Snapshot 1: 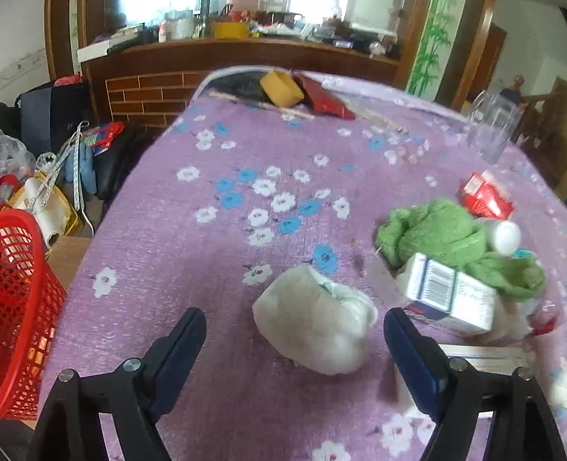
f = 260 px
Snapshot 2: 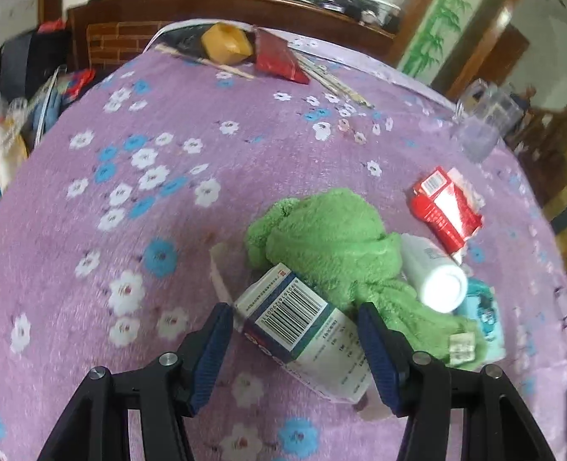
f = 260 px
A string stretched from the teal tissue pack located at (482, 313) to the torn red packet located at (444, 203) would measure twelve centimetres.
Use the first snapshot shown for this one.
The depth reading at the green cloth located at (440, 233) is sixteen centimetres.
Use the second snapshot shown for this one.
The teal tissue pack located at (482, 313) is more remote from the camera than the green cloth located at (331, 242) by four centimetres.
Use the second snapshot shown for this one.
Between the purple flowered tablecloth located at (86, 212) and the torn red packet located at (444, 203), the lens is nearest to the purple flowered tablecloth.
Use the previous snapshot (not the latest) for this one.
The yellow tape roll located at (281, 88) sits thirty-seven centimetres from the camera.
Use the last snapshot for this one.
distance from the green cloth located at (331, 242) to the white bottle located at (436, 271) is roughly six centimetres
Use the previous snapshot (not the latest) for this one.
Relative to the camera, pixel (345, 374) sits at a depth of fourteen centimetres.
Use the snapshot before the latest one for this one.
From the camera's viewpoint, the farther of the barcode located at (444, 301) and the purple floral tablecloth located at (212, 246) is the purple floral tablecloth.
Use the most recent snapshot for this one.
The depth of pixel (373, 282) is twelve centimetres.
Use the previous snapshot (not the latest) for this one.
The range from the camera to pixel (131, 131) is seventy-seven centimetres.
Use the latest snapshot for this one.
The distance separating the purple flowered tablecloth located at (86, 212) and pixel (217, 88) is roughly twenty-one centimetres.
